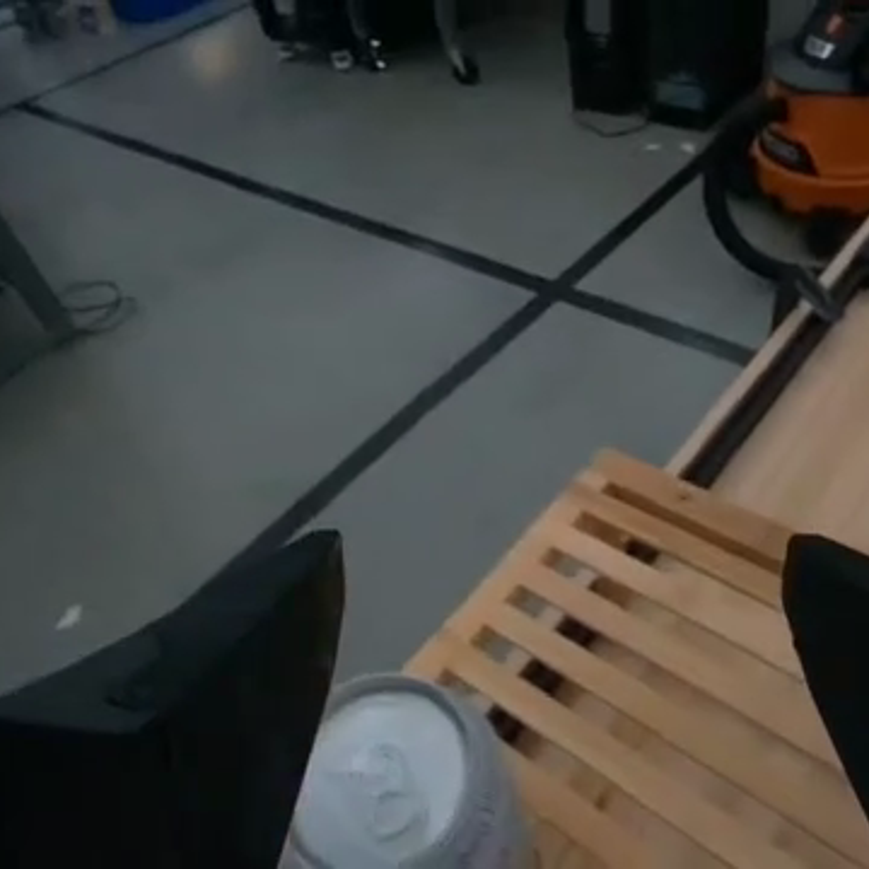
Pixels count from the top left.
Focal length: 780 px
(1) How big is the gap between the gripper tips and the silver-topped can at <399, 773>?
Solution: roughly 11.9 cm
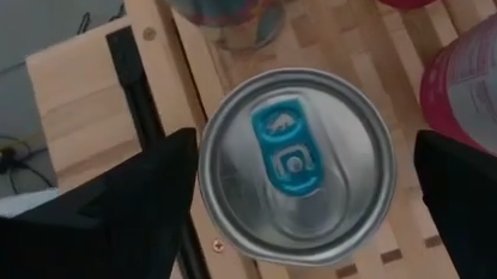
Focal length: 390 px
(2) How big is the gap between the gripper tips and the blue-tabbed can at <297, 165>?
Solution: roughly 1.0 cm
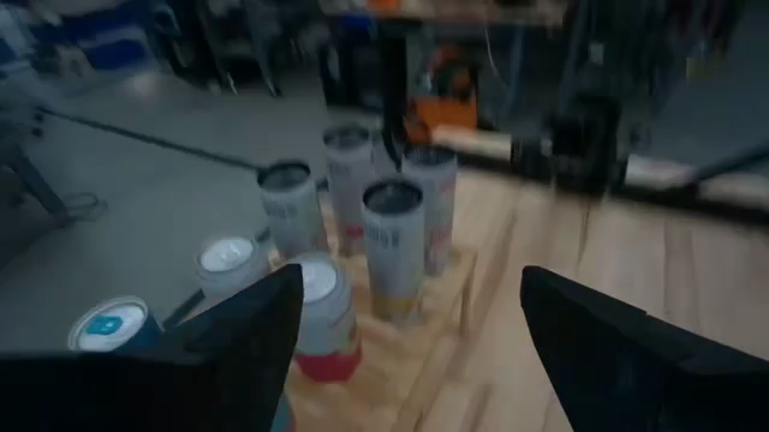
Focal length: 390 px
(3) How big is the gap between the gripper tips and the cans?
Solution: roughly 23.3 cm
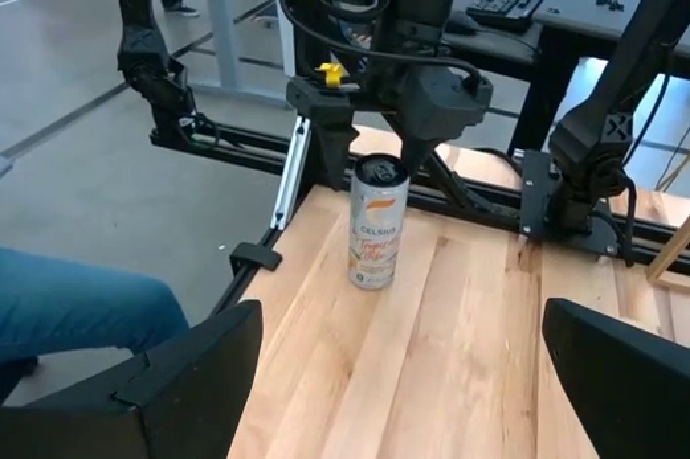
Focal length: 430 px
(4) How big is the gap between the gripper tips and the upright can?
Solution: roughly 32.3 cm
